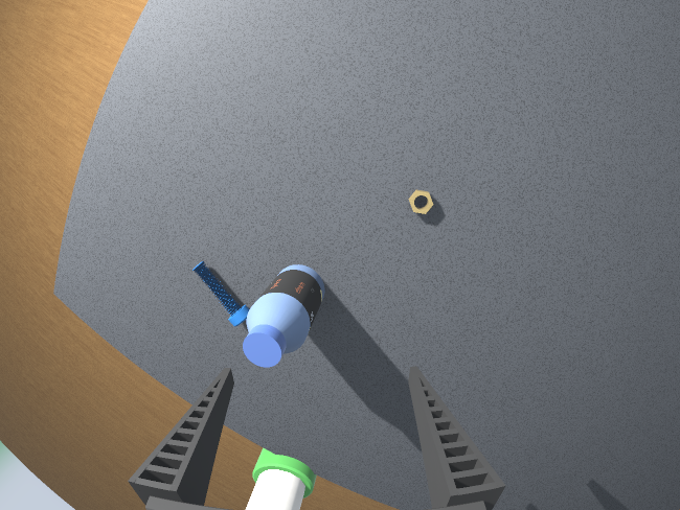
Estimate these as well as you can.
The bottle at pixel [282, 315] and the nut at pixel [426, 207]: how much farther off is the second one? In mm, please. A rough figure will do. Just the number.
45
I want to know how far the bolt at pixel [223, 295] is from the camera. In mm, please. A rough figure will do. Just the number.
360
Report the depth value at pixel [650, 353]. In mm, please. A rough figure will do. Just the number.
334
Could you tell me how far apart pixel [451, 23] and the nut at pixel [426, 207] really are? In mm, please. A rough figure will do. Just the number.
174
how far away is pixel [451, 23] from the camera in this shot
In mm, please. A rough figure will do. Just the number.
270
How far away from the viewer does pixel [312, 354] sit? In mm, please. A rough figure will do. Just the number.
388
